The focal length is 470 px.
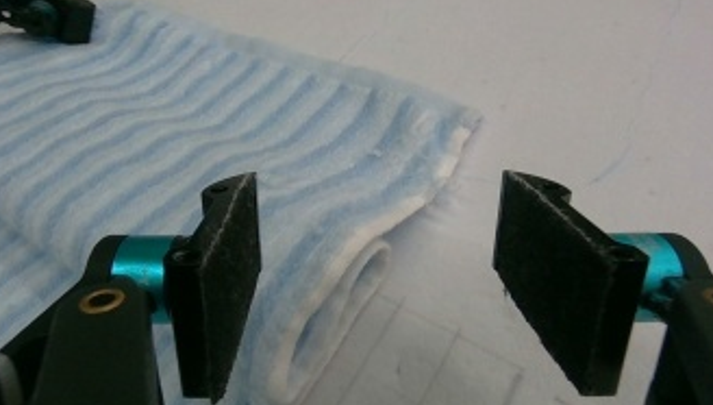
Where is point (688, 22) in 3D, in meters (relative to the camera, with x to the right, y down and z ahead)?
(0.154, -0.084, 0.225)

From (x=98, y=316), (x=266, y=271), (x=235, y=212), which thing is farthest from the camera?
(x=266, y=271)

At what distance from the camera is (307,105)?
21.6cm

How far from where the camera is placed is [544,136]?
0.626ft

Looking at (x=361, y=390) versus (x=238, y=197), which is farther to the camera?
(x=361, y=390)

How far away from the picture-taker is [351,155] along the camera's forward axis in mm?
192

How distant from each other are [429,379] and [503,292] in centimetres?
3.7

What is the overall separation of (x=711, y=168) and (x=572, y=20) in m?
0.103

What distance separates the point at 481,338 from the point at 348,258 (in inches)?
2.01

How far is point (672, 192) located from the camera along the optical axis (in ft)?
0.549

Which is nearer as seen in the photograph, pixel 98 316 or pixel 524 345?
pixel 98 316

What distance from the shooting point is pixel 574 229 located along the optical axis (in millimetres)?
78

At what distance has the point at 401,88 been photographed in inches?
8.40

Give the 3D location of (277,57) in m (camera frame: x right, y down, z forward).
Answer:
(-0.041, -0.075, 0.240)

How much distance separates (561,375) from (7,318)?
184mm

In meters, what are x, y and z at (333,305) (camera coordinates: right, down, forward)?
(-0.007, 0.028, 0.131)

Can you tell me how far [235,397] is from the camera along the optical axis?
0.452ft

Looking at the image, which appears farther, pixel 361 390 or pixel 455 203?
pixel 455 203

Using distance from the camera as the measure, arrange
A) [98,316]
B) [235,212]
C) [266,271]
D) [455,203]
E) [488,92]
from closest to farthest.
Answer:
1. [98,316]
2. [235,212]
3. [266,271]
4. [455,203]
5. [488,92]

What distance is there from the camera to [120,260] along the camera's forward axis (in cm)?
7.4

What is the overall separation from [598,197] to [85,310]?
0.536 ft

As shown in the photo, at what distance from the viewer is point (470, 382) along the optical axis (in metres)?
0.136
